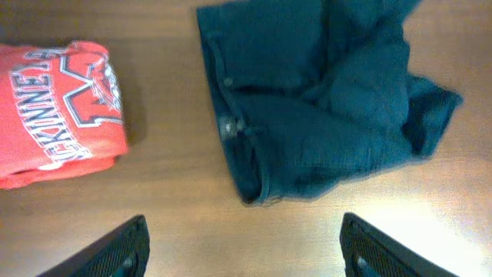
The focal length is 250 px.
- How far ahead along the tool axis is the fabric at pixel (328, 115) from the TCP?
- around 33.2 cm
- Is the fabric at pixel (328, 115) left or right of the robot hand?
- right
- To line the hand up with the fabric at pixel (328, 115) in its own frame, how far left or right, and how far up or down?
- 14.0 cm to the right; 8.1 cm down
